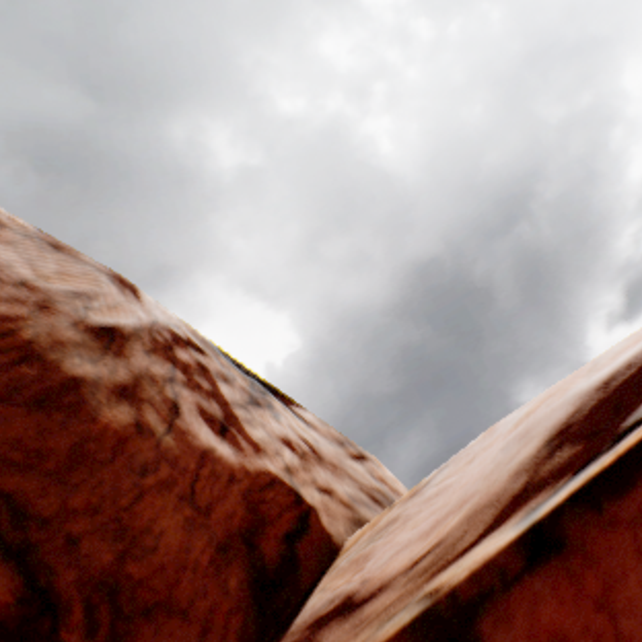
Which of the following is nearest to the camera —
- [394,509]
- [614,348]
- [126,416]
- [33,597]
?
[33,597]

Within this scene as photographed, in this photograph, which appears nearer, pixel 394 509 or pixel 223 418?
pixel 394 509

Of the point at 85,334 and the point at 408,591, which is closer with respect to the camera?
the point at 408,591

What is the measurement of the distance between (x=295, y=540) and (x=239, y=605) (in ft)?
3.13

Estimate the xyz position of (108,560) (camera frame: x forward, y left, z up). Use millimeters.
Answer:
(5868, 1747, -2015)

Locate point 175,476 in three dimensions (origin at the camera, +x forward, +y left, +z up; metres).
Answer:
(6.80, 1.39, -1.54)

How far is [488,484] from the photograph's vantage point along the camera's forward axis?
5477mm

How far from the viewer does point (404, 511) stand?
682 cm

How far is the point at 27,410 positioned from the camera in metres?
5.89

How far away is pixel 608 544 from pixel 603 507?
20cm

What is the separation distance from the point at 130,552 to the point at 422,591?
292 cm

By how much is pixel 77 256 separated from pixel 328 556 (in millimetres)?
4635

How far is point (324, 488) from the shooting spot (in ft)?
26.6

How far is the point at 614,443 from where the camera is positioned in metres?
3.84

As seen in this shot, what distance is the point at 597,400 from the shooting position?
195 inches

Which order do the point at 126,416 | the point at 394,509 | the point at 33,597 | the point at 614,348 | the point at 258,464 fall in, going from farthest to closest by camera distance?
the point at 258,464
the point at 394,509
the point at 126,416
the point at 614,348
the point at 33,597

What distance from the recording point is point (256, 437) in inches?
321

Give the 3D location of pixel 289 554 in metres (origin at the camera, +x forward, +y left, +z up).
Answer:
(6.92, 0.28, -2.39)

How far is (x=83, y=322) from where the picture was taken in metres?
7.29

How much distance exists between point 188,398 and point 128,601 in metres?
2.39

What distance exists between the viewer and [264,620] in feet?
20.8

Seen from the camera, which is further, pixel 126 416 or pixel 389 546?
pixel 126 416

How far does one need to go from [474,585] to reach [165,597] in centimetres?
328
